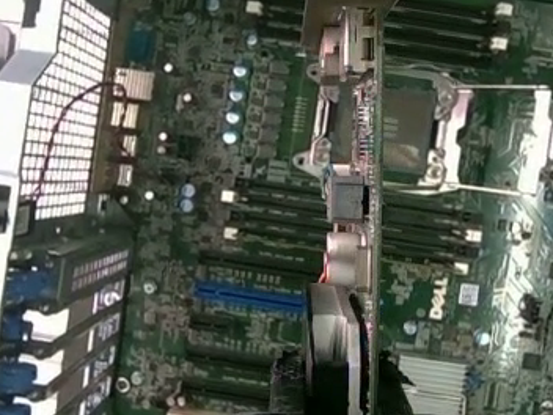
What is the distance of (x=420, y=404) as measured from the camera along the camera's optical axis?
0.380 metres

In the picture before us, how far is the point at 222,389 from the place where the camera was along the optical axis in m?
0.393

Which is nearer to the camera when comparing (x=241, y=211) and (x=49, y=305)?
(x=49, y=305)

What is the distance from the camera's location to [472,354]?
0.380 metres

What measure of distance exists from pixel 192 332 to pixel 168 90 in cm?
15.2

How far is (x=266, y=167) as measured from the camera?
1.264 feet

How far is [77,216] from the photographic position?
1.130 feet

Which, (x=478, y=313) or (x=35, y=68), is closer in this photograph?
(x=35, y=68)

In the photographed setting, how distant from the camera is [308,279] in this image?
0.384 m

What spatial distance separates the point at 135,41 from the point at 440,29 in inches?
7.32

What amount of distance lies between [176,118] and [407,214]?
0.509 feet

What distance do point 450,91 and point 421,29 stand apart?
0.042 meters

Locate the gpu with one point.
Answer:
(347,198)

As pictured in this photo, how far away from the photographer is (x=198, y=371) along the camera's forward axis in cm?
39.5

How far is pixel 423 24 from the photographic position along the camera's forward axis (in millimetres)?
371

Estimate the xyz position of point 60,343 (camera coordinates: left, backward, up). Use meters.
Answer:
(0.104, -0.306, -0.066)

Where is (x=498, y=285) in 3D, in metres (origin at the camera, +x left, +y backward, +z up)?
(-0.137, -0.377, -0.048)

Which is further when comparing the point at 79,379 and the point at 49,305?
the point at 79,379
